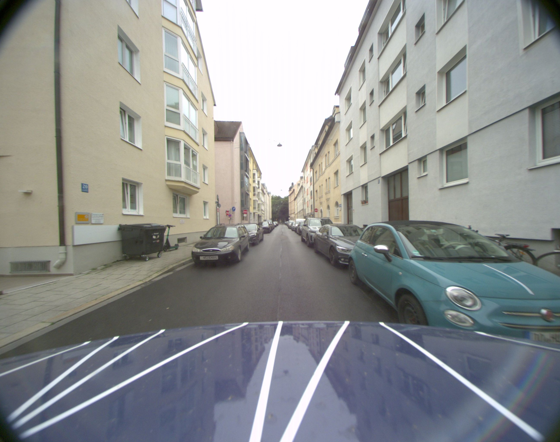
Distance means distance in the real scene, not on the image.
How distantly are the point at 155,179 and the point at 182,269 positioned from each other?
4870 mm

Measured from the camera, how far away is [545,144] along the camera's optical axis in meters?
4.42

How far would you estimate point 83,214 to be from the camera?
5.84 m

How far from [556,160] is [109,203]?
39.6 feet

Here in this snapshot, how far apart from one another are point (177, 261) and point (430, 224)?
998 centimetres

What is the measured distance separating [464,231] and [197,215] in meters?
13.8

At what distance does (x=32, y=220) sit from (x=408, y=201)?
13583mm

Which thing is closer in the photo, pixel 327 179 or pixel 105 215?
pixel 105 215

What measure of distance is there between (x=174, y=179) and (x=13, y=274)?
634 cm

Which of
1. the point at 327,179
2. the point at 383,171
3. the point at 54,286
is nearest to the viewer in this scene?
the point at 54,286

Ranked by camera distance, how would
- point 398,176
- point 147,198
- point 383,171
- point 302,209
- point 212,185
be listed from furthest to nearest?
point 302,209 → point 212,185 → point 383,171 → point 398,176 → point 147,198

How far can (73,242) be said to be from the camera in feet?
18.1

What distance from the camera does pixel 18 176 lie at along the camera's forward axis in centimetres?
530

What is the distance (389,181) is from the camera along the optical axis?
11210 millimetres

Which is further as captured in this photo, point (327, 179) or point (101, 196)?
point (327, 179)

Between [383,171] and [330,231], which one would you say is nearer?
[330,231]

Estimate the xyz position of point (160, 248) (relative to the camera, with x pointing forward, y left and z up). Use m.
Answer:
(7.66, 4.70, -0.97)

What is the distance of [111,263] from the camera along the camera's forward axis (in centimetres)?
672

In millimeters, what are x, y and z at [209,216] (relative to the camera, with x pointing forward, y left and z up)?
(15975, 5810, 555)

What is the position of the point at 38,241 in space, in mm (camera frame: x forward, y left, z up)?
(5358, 6602, -510)

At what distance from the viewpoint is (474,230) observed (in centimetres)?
580

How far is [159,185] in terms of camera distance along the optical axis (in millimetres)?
9489

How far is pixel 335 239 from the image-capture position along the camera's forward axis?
27.4 feet
